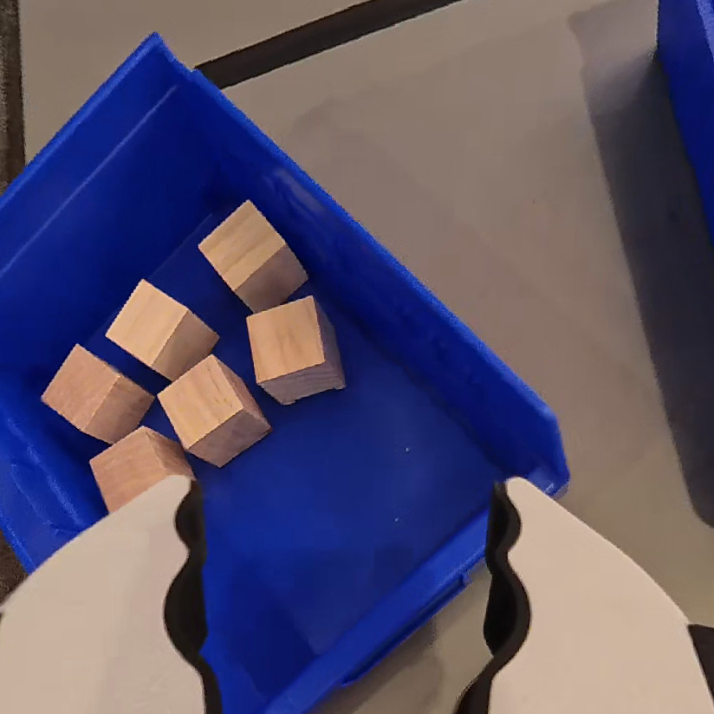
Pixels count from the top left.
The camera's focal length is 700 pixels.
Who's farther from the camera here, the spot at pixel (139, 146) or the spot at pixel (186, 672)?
The spot at pixel (139, 146).
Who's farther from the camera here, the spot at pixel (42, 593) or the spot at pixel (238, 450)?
The spot at pixel (238, 450).
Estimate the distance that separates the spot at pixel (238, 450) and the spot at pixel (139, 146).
17.1 centimeters.
